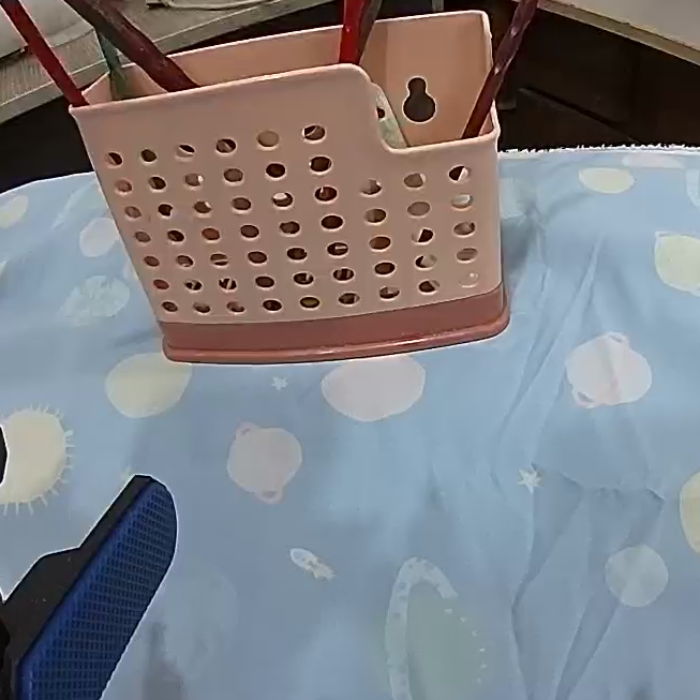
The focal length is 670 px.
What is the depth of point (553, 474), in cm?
27.0
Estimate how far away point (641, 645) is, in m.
0.210
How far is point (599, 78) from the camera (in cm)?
83.9
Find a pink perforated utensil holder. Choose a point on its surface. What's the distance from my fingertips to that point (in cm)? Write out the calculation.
Where the fingertips would meet: at (451, 482), depth: about 12.9 cm
Pink perforated utensil holder: at (277, 233), depth: about 28.8 cm
Ahead = object depth - fingertip depth = 28.8 - 12.9 = 15.9 cm
Right of the fingertips: about -7.6 cm
Down from the fingertips: about -6.6 cm
Straight-line distance = sqrt(ahead^2 + right^2 + down^2) = sqrt(15.9^2 + (-7.6)^2 + (-6.6)^2) = 18.8 cm
